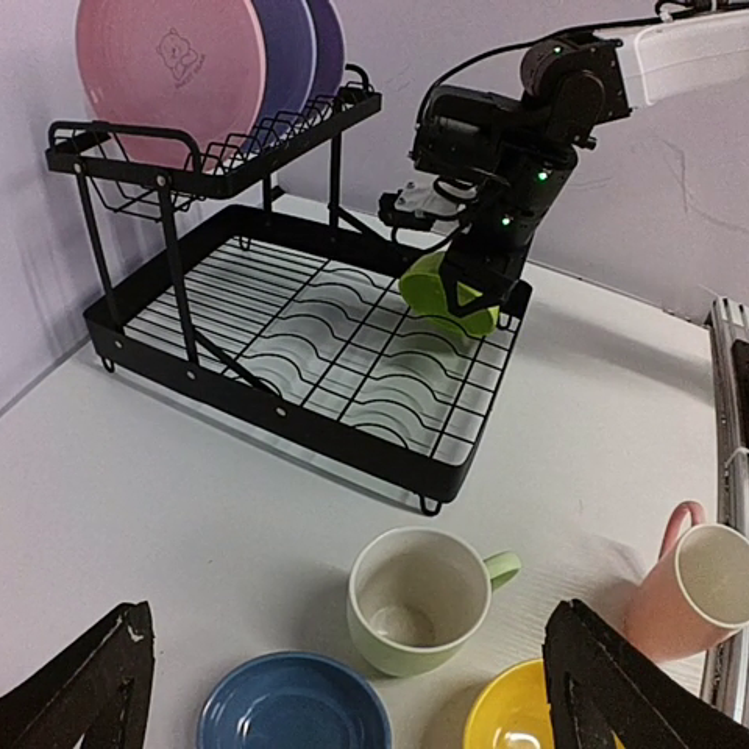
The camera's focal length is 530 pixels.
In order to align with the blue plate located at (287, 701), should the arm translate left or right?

My answer: left.

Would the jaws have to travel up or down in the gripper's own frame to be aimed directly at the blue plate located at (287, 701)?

Go down.

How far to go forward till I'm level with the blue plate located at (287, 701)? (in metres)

Something like 0.117 m.

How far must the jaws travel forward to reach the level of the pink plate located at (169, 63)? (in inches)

About 14.3 in, forward only.

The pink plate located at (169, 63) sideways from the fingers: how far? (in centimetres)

I'd say 14.4 cm left.

